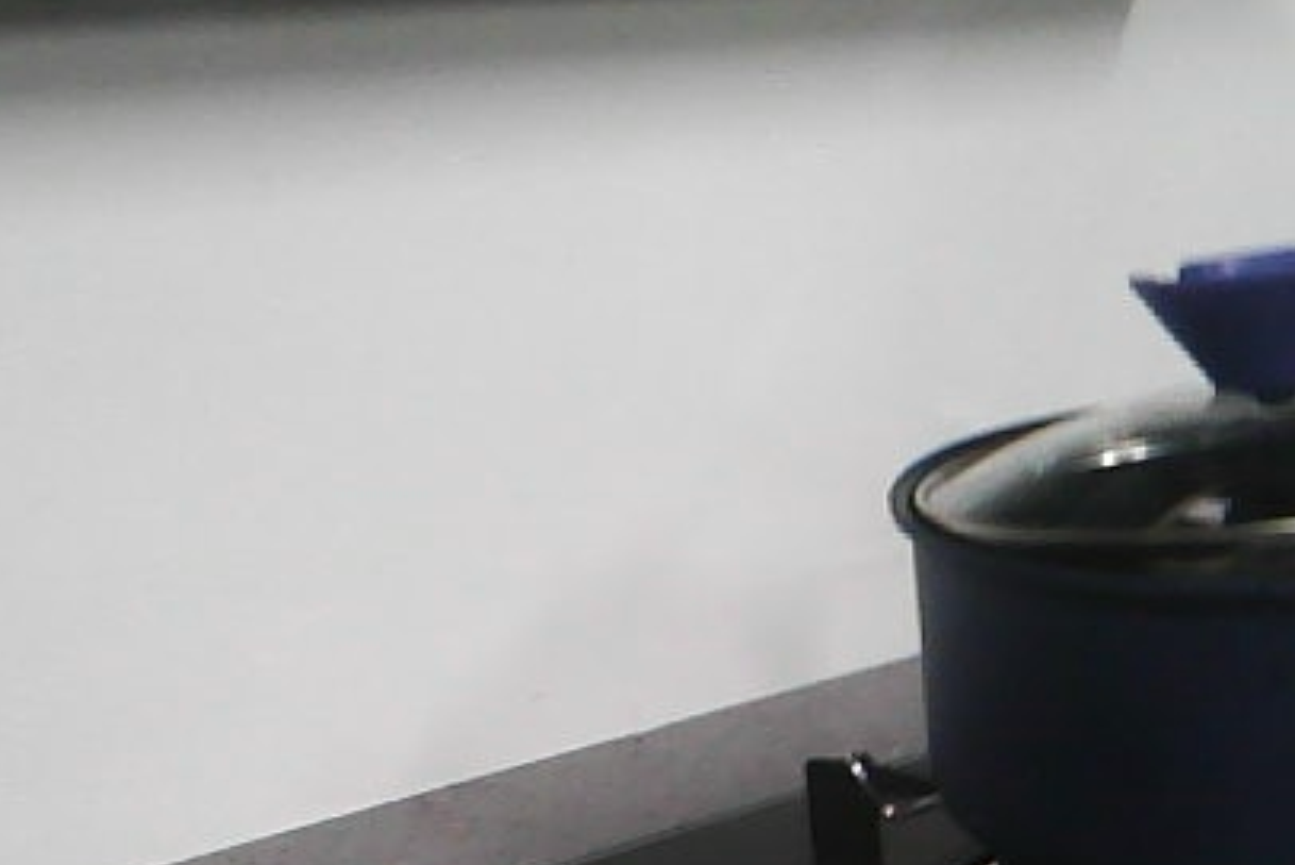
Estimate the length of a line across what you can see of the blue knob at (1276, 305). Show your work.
Actual size ~ 3.3 cm
Edge pixels: (1269, 251), (1290, 399)
Size in pixels = sqrt((1290 - 1269)**2 + (399 - 251)**2) = 149 px
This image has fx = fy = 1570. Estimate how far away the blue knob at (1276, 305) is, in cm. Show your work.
Depth = focal length * actual size / size in pixels = 1570 * 3.3 / 149 = 34.8 cm
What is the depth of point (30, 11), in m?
0.476
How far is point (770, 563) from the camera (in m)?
0.644
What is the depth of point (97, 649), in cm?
53.5
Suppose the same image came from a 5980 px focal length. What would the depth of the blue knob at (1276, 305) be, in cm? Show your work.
Depth = focal length * actual size / size in pixels = 5980 * 3.3 / 149 = 132.4 cm
